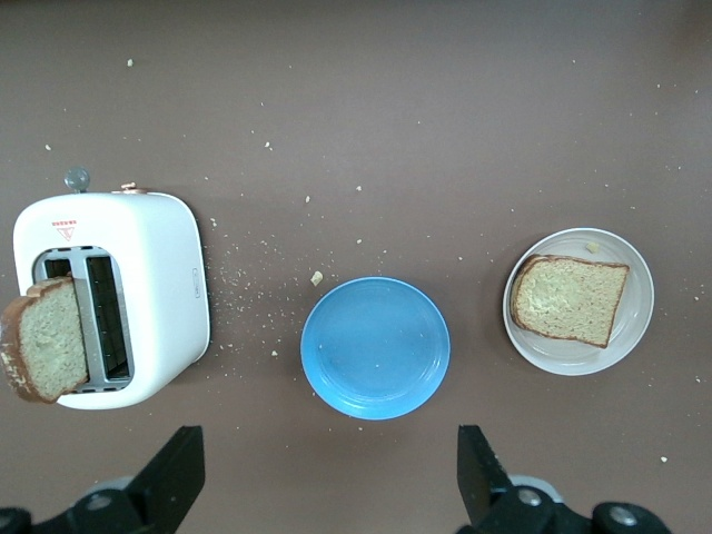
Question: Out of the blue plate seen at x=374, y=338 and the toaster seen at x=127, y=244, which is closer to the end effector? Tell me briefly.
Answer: Should be the toaster.

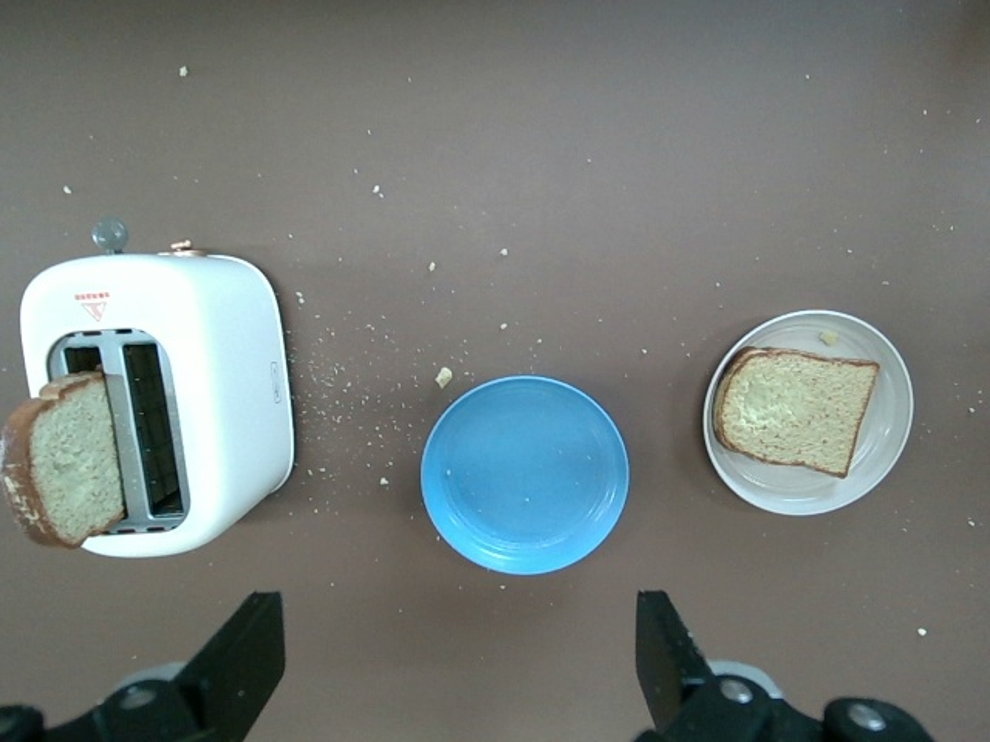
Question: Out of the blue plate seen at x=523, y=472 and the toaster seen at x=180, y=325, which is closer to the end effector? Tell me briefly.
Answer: Should be the toaster.

